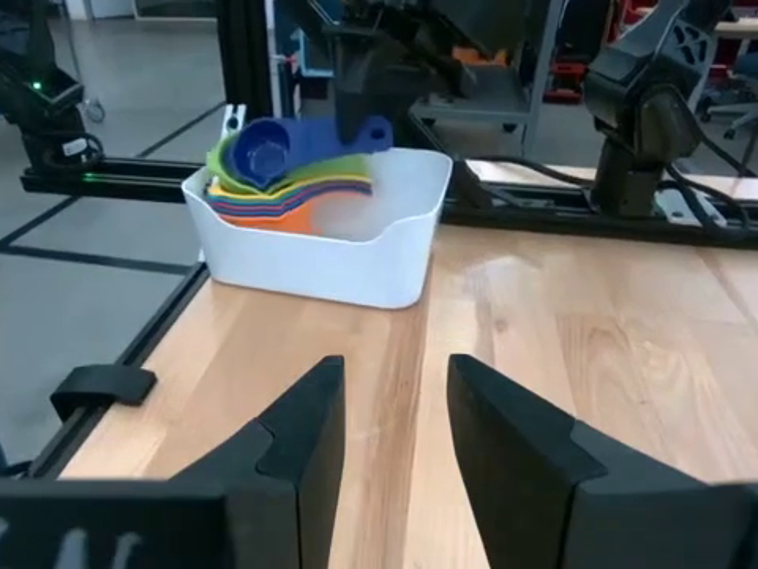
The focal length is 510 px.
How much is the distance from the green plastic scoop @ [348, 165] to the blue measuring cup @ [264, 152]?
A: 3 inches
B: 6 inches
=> A
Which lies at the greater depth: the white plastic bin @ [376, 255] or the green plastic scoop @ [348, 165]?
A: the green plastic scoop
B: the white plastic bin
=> A
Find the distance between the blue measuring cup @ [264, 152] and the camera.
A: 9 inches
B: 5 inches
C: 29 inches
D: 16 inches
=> D
